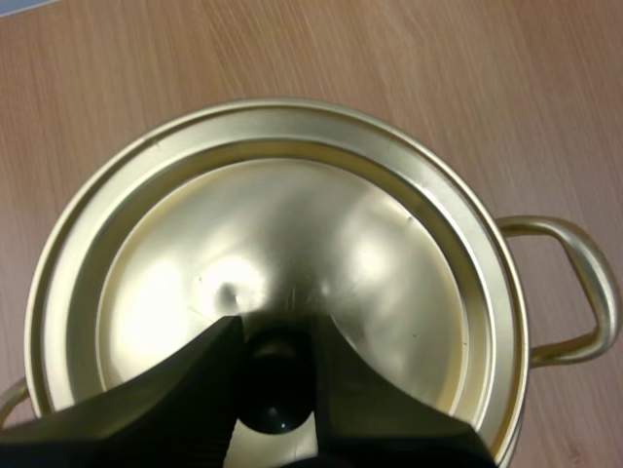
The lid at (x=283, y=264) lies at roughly 0.141m from the camera.
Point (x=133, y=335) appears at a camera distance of 0.142m.
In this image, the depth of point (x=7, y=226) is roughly 0.235m.
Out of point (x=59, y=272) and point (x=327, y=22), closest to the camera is point (x=59, y=272).
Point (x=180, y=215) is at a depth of 0.142m.
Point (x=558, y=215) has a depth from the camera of 0.209m.
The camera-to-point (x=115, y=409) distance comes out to 0.064m.
